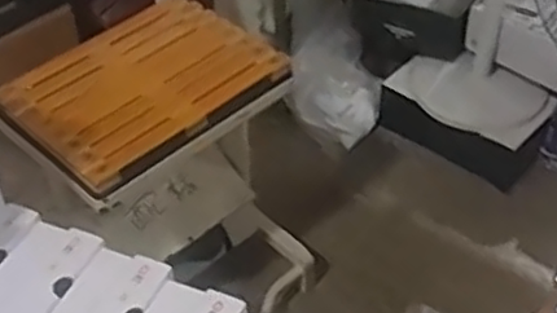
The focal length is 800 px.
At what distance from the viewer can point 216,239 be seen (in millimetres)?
1439

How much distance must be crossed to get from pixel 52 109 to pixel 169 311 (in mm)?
400

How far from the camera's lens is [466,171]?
1734mm

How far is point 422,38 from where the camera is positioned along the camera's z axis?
68.72 inches

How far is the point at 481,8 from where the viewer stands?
1.675 metres

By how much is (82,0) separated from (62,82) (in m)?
0.656

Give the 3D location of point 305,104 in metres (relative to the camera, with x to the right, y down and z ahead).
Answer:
(0.059, -0.117, 1.797)

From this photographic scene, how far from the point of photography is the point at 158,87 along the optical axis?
46.91 inches

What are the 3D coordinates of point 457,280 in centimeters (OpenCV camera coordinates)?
(36.4, 25.2, 163.6)

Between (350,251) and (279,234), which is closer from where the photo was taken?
(279,234)

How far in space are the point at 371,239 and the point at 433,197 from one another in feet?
0.544

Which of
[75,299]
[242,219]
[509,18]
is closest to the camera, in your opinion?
[75,299]

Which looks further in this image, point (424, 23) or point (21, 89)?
point (424, 23)

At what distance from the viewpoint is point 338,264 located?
167.3 cm

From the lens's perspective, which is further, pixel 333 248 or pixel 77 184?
pixel 333 248

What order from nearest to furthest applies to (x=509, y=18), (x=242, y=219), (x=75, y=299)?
(x=75, y=299), (x=242, y=219), (x=509, y=18)

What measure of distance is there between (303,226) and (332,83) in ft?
1.144

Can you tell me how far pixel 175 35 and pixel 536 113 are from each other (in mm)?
816

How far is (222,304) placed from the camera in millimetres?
920

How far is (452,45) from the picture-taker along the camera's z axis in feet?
5.699

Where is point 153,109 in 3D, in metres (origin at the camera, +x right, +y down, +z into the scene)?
(-0.183, -0.069, 1.164)

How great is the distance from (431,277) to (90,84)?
83.0 cm

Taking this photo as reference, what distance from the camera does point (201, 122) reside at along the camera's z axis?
1.157m
